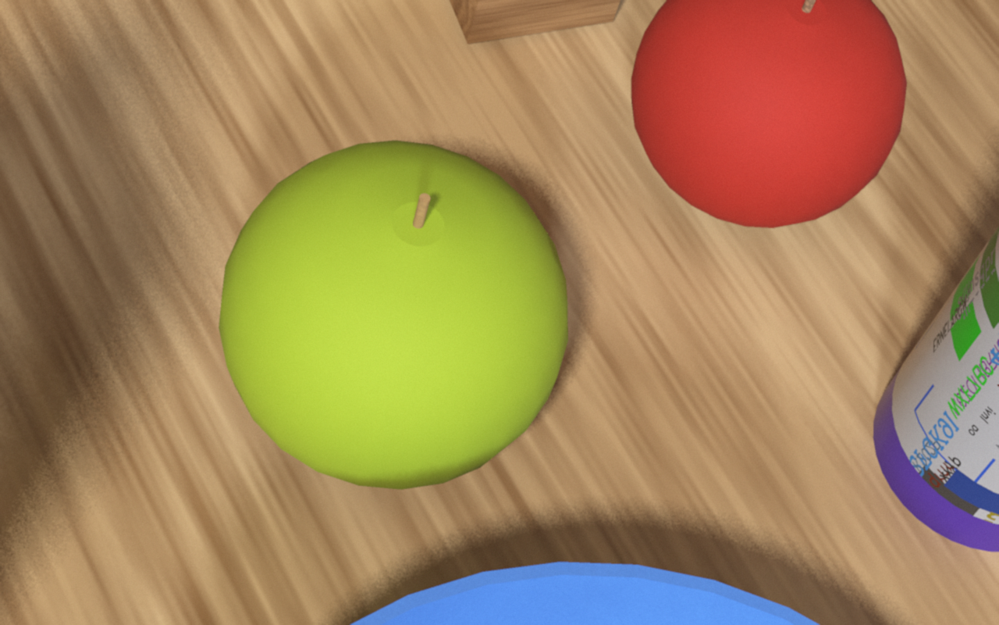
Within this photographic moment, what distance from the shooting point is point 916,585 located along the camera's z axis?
19.66 inches

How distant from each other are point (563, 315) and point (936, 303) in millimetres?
143

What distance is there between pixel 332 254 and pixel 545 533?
101 millimetres

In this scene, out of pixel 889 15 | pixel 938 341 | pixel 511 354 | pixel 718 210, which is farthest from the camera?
pixel 889 15

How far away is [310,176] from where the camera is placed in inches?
17.71

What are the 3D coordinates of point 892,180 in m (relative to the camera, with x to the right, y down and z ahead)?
(0.116, -0.039, 0.571)

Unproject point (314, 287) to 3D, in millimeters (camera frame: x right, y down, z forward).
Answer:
(-41, -5, 430)

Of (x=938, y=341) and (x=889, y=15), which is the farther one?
(x=889, y=15)

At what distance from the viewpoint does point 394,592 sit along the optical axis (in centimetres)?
47.2

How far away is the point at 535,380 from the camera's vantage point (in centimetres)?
44.7

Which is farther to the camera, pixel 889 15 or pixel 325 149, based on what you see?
pixel 889 15

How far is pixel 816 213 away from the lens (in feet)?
1.72

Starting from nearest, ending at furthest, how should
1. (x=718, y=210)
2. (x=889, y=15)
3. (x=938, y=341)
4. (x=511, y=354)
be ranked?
(x=511, y=354)
(x=938, y=341)
(x=718, y=210)
(x=889, y=15)

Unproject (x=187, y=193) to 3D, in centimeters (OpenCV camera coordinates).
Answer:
(-8.4, -3.2, 52.3)

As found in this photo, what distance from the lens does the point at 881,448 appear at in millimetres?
515

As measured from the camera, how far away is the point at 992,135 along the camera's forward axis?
0.59 m

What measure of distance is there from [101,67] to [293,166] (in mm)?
61

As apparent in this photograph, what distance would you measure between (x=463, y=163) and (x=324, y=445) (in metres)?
0.07

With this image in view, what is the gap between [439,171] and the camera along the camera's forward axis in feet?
1.47

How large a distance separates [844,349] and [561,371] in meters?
0.08

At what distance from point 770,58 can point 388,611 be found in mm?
186

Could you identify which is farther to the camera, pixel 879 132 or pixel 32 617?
pixel 879 132

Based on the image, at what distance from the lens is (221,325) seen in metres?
0.46
